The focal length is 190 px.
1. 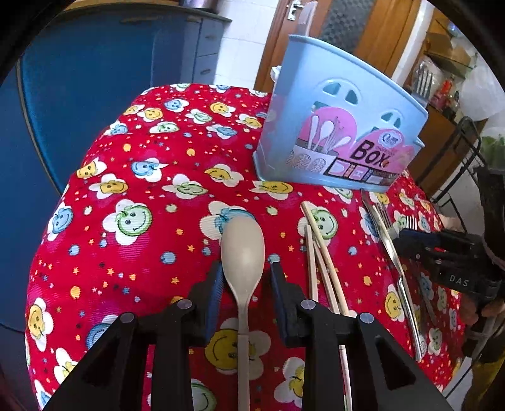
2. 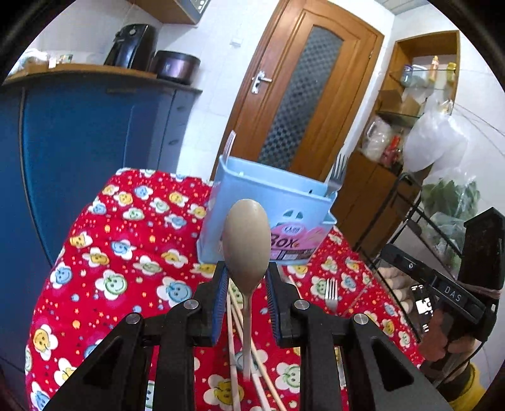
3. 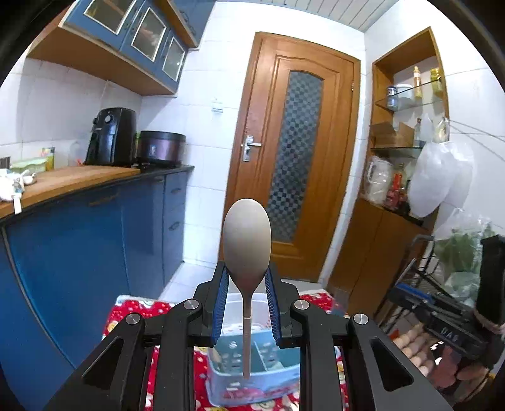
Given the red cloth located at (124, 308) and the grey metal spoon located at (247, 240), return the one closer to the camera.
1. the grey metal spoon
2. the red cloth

1

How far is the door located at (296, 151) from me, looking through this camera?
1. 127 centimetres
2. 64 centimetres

1

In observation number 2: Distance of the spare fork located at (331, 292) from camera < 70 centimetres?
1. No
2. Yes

2

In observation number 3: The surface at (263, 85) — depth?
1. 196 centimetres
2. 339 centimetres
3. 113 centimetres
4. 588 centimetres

3

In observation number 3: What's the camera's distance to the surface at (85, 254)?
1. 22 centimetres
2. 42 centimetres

2

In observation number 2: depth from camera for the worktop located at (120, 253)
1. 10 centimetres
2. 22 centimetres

2

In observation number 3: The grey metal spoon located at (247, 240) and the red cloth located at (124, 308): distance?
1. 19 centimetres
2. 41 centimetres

2

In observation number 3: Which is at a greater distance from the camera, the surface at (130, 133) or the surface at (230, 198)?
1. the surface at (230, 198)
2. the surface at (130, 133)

1

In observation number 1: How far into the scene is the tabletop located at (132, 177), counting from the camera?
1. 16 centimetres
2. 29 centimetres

1

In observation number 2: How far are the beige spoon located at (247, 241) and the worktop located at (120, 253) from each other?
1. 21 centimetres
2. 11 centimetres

1

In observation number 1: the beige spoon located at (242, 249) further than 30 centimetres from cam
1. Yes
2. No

2

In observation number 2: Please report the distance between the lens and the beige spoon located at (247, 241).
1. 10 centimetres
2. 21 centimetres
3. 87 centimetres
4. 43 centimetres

1

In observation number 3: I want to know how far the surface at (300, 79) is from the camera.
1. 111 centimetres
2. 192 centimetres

1

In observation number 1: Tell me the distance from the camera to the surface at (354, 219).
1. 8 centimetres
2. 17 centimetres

2

